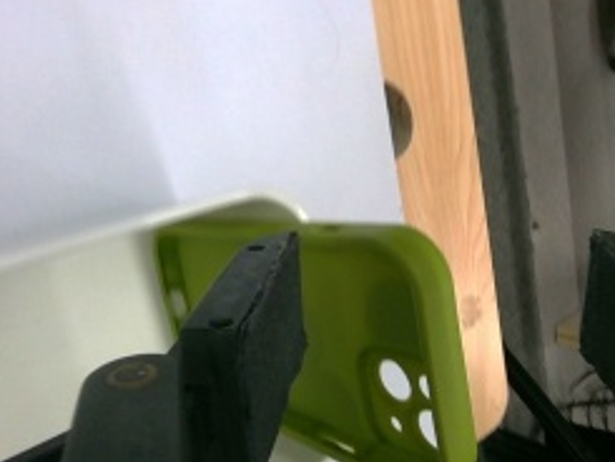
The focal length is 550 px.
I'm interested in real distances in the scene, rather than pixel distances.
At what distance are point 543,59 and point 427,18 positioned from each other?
120.2 cm

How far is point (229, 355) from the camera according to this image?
7.1cm

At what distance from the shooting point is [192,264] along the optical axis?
0.236 m

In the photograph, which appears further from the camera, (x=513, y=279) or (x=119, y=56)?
(x=513, y=279)

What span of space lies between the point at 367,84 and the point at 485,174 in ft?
3.453

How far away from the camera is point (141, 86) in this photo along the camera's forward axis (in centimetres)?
24.1

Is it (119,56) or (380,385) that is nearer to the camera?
(380,385)

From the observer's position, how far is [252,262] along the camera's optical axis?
91 mm

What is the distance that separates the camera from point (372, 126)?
307 mm

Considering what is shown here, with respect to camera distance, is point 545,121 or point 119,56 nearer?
point 119,56

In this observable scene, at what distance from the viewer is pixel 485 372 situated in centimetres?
39.6

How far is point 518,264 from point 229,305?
1396mm

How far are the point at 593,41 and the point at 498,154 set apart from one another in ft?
1.858

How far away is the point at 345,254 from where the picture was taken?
0.145 meters

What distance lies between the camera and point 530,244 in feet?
4.508

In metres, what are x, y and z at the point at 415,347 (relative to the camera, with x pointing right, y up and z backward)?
(0.027, -0.029, -0.135)

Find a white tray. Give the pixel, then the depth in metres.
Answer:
(16,340), 0.220 metres

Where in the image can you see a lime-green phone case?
(367,340)

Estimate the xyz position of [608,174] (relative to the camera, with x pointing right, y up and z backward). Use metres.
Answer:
(0.935, 0.177, -1.573)
